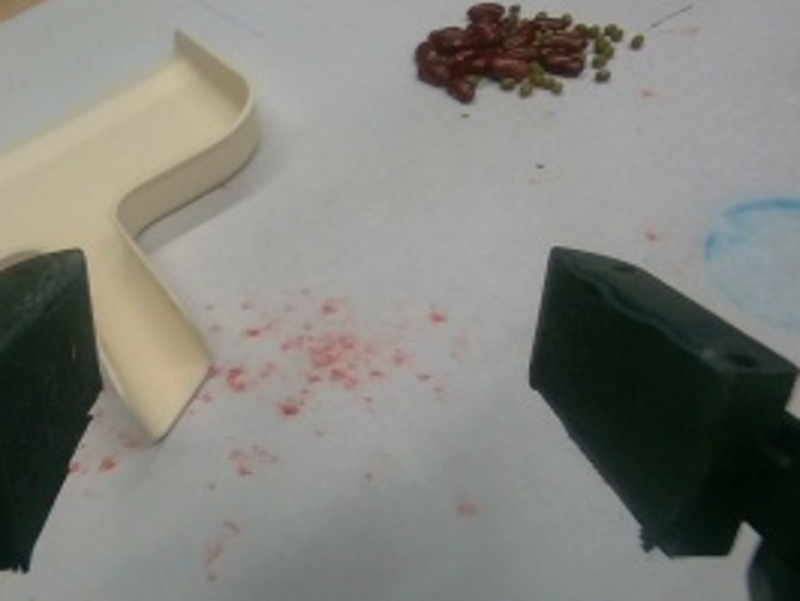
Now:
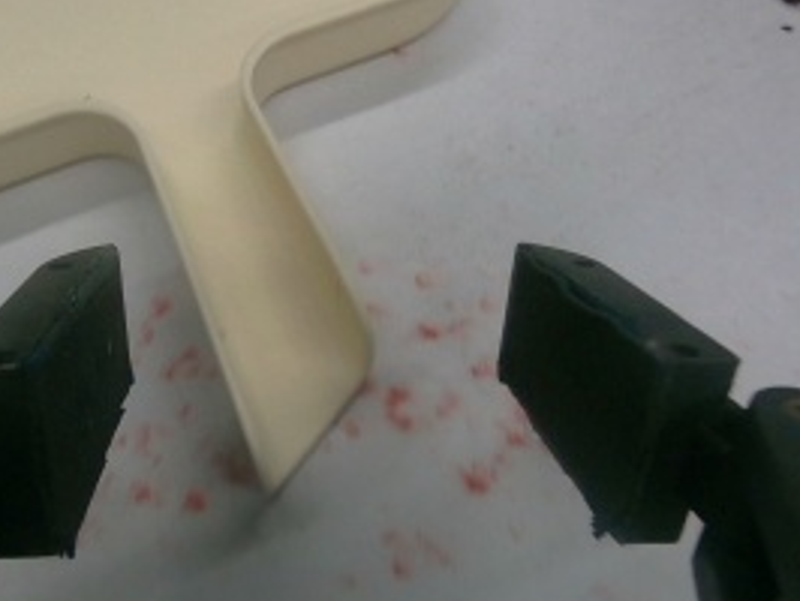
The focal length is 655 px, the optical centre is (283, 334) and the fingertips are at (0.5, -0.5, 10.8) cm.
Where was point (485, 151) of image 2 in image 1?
[282, 225]
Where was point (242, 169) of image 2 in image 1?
[127, 272]
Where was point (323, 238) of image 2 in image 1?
[173, 299]
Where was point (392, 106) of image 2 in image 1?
[221, 215]
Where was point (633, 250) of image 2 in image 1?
[380, 256]
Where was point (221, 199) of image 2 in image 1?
[117, 292]
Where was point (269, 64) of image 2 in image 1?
[134, 207]
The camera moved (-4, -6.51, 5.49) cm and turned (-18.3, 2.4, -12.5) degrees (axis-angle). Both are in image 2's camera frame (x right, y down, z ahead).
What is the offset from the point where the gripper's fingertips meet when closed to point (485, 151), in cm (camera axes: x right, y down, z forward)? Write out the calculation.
Match in image 1: (282, 225)
Lens distortion: small
With the camera's turn undone = (282, 225) rotated by (18.3, -2.4, 12.5) degrees = (304, -9)
Disparity in x = 304 - 485 = -181 px
Pixels from centre = 304 - 283 = 21 px
Depth = (focal length * move right - pixels from centre * move ahead) / disparity = (655 * (-4) - 21 * 5.49) / (-181) = (-2620 - 115.29) / (-181) = -2735.29 / (-181) = 15.1 cm
Right of the camera = (x - centre x) * depth / focal length = (485 - 283) * 15.1 / 655 = 4.7 cm
Down from the camera = (y - centre y) * depth / focal length = (151 - 334) * 15.1 / 655 = -4.2 cm
From the fingertips = (right, down, depth) - fingertips = (4.7, -4.2, 15.1) - (0.5, -0.5, 10.8) = (4.2, -3.7, 4.3) cm
Between the fingers? no
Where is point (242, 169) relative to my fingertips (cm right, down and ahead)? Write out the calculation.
Match in image 1: (127, 272)
Lens distortion: small
With the camera's turn undone = (127, 272) rotated by (18.3, -2.4, 12.5) degrees = (125, 5)
Disparity in y = 5 - 169 = -164 px
Pixels from centre = 5 - 334 = -329 px
Depth = (focal length * move down - pixels from centre * move ahead) / disparity = (655 * (-6.51) - (-329) * 5.49) / (-164) = (-4264.05 - (-1806.21)) / (-164) = -2457.84 / (-164) = 15.0 cm
Right of the camera = (x - centre x) * depth / focal length = (242 - 283) * 15.0 / 655 = -0.9 cm
Down from the camera = (y - centre y) * depth / focal length = (169 - 334) * 15.0 / 655 = -3.8 cm
From the fingertips = (right, down, depth) - fingertips = (-0.9, -3.8, 15.0) - (0.5, -0.5, 10.8) = (-1.4, -3.3, 4.2) cm
Between the fingers? no
